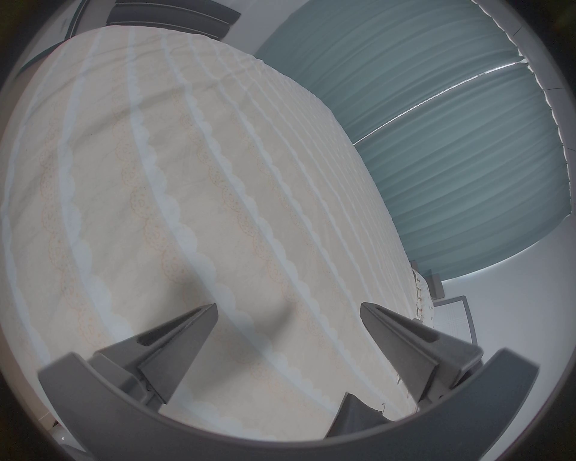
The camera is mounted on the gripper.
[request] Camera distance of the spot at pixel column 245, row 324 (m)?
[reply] 0.119
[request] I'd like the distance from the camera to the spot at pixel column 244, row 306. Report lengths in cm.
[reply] 12.5
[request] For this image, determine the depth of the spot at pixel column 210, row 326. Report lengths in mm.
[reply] 81
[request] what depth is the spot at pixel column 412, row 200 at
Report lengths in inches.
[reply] 45.4
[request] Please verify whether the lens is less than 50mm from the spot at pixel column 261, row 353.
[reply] No
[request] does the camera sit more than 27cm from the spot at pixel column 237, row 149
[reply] No
